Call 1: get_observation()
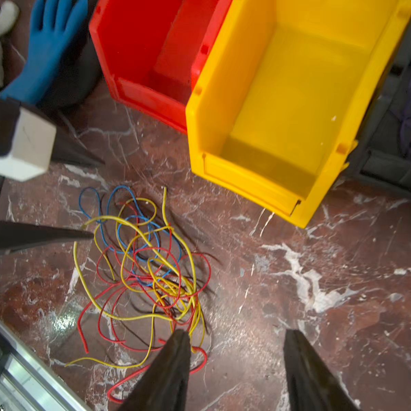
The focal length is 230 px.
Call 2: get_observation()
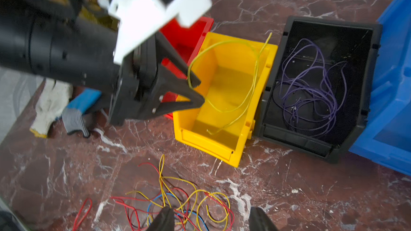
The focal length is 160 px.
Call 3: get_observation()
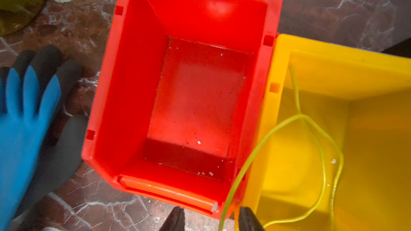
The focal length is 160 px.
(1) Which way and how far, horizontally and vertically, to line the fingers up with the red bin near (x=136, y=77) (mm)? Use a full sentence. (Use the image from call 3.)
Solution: The planar move that aligns the end effector with the red bin near (x=136, y=77) is 71 mm to the left and 56 mm up.
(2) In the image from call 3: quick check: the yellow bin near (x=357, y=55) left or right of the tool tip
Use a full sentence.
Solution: Horizontally, the yellow bin near (x=357, y=55) is offset from the gripper to the right.
